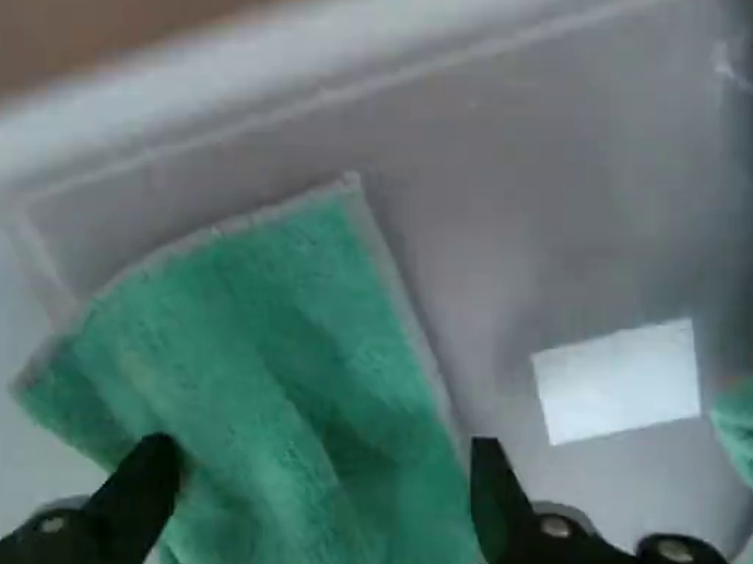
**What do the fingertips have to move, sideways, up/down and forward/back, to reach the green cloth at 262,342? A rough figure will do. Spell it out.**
left by one centimetre, up by three centimetres and back by one centimetre

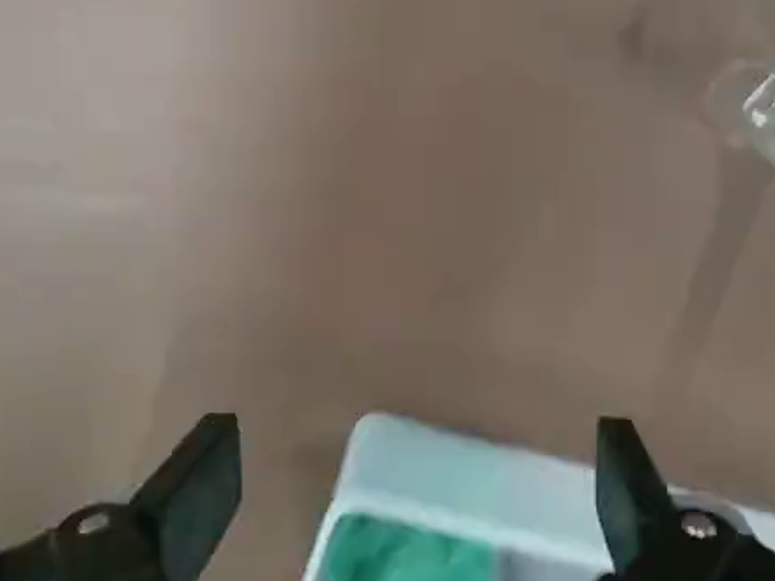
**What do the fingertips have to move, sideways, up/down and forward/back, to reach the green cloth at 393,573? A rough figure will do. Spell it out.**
left by three centimetres, down by nineteen centimetres and forward by twenty-one centimetres

